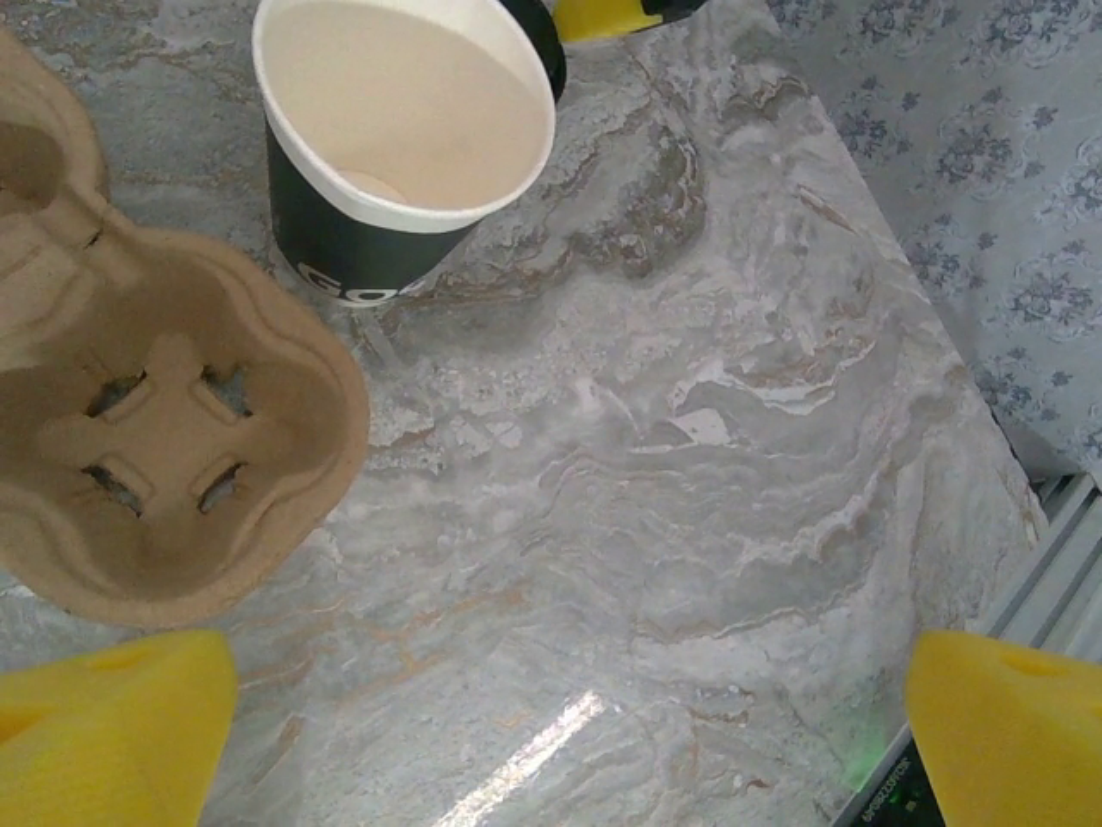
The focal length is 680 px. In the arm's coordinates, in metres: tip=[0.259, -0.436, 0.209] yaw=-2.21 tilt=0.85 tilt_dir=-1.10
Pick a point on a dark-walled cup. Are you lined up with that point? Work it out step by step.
Dark-walled cup: at (405, 140)
Going straight down, the gripper lands at: (342, 635)
Offset right in the picture ≈ -0.003 m
Offset up in the picture ≈ 0.180 m
Picture right, in the arm's axes = (cos(yaw), sin(yaw)) = (cos(-2.21), sin(-2.21)) = (-0.597, -0.803)
Picture up, in the arm's axes = (-sin(yaw), cos(yaw)) = (0.803, -0.597)
Move = offset right · picture right + offset up · picture up = -0.003 · (-0.597, -0.803) + 0.180 · (0.803, -0.597) = (0.146, -0.105) m
New position = tip + move = (0.259, -0.436) + (0.146, -0.105) = (0.405, -0.541) m
Distance to move = √(0.146² + (-0.105)²) = 0.180 m
Lined up (within 0.02 m)? 0.180 ≥ 0.02, so no
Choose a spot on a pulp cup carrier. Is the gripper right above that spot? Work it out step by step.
Pulp cup carrier: at (157, 448)
Going straight down, the gripper lands at: (342, 635)
Offset right in the picture ≈ -0.070 m
Offset up in the picture ≈ 0.060 m
Picture right, in the arm's axes = (cos(yaw), sin(yaw)) = (cos(-2.21), sin(-2.21)) = (-0.597, -0.803)
Picture up, in the arm's axes = (-sin(yaw), cos(yaw)) = (0.803, -0.597)
Move = offset right · picture right + offset up · picture up = -0.070 · (-0.597, -0.803) + 0.060 · (0.803, -0.597) = (0.090, 0.020) m
New position = tip + move = (0.259, -0.436) + (0.090, 0.020) = (0.349, -0.416) m
Distance to move = √(0.090² + 0.020²) = 0.092 m
Lined up (within 0.02 m)? 0.092 ≥ 0.02, so no
